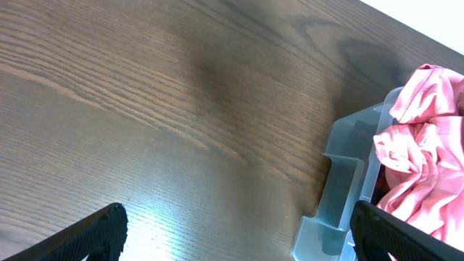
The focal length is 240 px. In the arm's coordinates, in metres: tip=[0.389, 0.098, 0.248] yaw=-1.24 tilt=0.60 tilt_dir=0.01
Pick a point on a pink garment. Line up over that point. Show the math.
Pink garment: pixel (419, 144)
Where the gripper would land: (195, 173)
Error right in the image ≈ 0.231 m
Error up in the image ≈ 0.039 m
Image right, in the arm's axes = (cos(yaw), sin(yaw)) = (cos(-1.24), sin(-1.24)) = (0.325, -0.946)
Image up, in the arm's axes = (-sin(yaw), cos(yaw)) = (0.946, 0.325)
Move = error right × image right + error up × image up = 0.231 × (0.325, -0.946) + 0.039 × (0.946, 0.325) = (0.112, -0.206) m
Goal = tip + move = (0.389, 0.098) + (0.112, -0.206) = (0.501, -0.108) m
Length of the move = √(0.112² + (-0.206)²) = 0.234 m
Lined up before the move (within 0.02 m)? 0.234 ≥ 0.02, so no
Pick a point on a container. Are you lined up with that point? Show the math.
Container: pixel (322, 243)
Where the gripper would land: (195, 173)
Error right in the image ≈ 0.169 m
Error up in the image ≈ -0.090 m
Image right, in the arm's axes = (cos(yaw), sin(yaw)) = (cos(-1.24), sin(-1.24)) = (0.325, -0.946)
Image up, in the arm's axes = (-sin(yaw), cos(yaw)) = (0.946, 0.325)
Move = error right × image right + error up × image up = 0.169 × (0.325, -0.946) + (-0.090) × (0.946, 0.325) = (-0.030, -0.189) m
Goal = tip + move = (0.389, 0.098) + (-0.030, -0.189) = (0.359, -0.091) m
Length of the move = √((-0.030)² + (-0.189)²) = 0.191 m
Lined up (within 0.02 m)? 0.191 ≥ 0.02, so no
